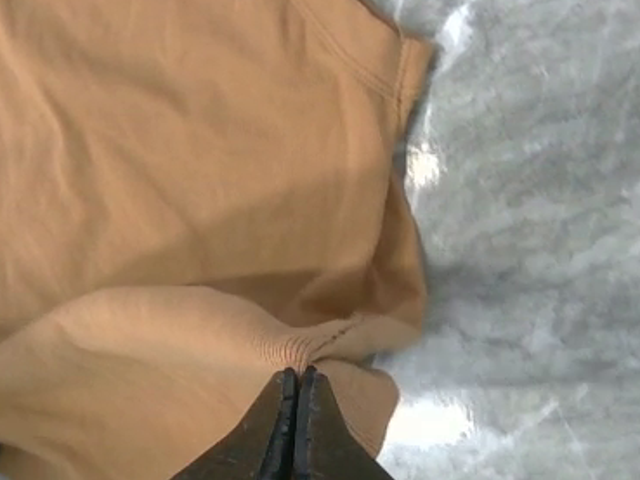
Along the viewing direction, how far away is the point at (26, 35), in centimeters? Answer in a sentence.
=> Along the camera's viewing axis, the point at (26, 35) is 38.8 centimetres out.
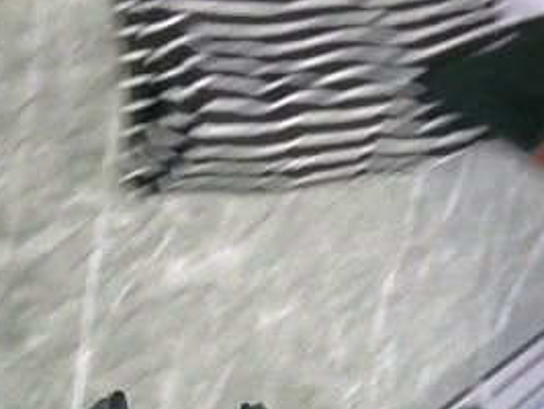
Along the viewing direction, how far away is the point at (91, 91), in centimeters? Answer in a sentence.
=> Along the camera's viewing axis, the point at (91, 91) is 31.8 centimetres out.
